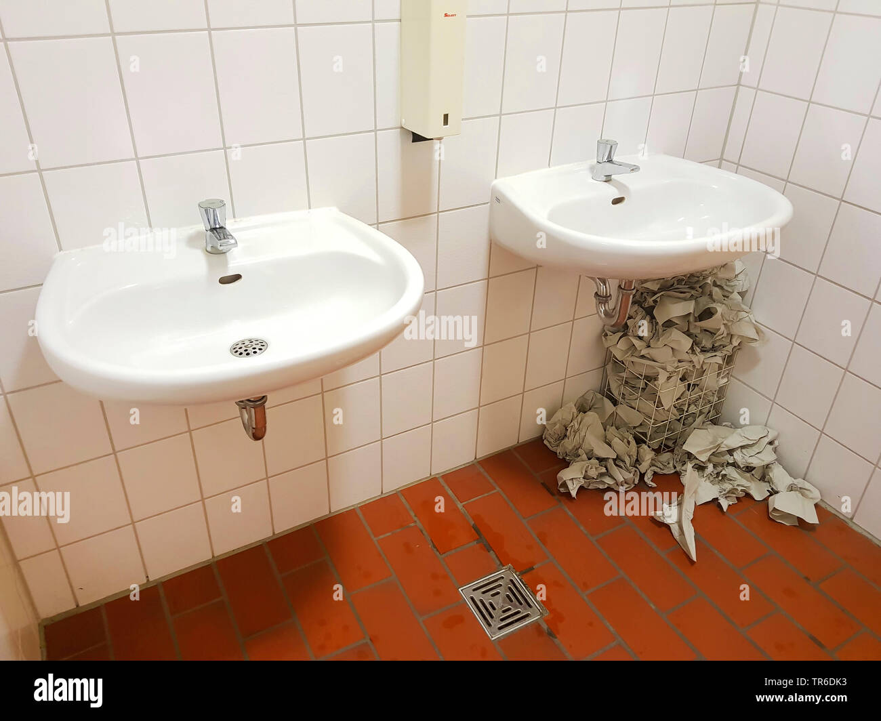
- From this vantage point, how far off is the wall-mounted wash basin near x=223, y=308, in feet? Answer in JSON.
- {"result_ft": 5.0}
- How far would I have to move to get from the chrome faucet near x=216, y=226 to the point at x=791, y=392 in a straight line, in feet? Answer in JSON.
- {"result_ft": 3.9}
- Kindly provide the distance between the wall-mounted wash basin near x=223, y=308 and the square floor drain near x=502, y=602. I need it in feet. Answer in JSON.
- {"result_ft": 2.3}
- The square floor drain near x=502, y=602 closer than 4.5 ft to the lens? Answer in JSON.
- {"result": false}
